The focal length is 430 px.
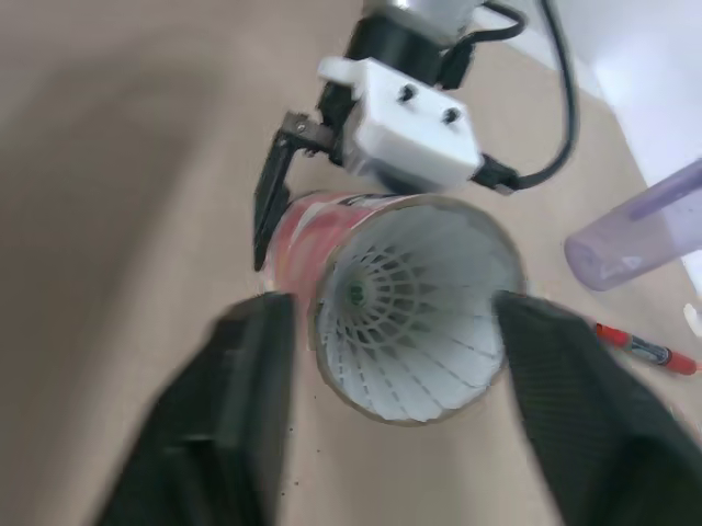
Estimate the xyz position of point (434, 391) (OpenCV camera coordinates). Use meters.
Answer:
(0.024, 0.038, 0.127)

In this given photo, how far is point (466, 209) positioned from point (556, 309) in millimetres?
43

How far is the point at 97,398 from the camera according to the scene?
18.2 centimetres

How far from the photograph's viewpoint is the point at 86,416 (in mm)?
177

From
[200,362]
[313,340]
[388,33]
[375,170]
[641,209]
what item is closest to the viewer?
[200,362]

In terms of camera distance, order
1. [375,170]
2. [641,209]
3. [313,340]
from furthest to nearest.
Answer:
[641,209], [375,170], [313,340]

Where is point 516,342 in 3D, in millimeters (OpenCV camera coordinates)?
(36, 17, 94)

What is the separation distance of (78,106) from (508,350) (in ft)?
0.866

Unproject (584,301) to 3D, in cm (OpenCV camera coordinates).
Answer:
(22.2, 3.6, 41.0)

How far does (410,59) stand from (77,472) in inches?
8.81

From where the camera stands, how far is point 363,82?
0.159 m

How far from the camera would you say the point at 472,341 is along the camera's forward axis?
133mm

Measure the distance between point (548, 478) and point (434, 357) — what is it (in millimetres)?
64

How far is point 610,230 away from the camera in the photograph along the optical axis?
39.7 cm

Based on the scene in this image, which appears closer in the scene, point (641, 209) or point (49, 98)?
point (49, 98)

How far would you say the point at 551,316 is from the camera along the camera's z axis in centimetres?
8.1

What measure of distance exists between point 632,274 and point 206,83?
0.396 meters

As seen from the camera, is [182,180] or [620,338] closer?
[182,180]

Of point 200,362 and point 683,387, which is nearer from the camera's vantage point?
point 200,362

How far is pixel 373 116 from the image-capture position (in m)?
0.142

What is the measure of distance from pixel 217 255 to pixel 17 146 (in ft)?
0.368

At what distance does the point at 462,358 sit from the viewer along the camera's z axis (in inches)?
5.21

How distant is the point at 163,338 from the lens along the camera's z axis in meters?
0.208
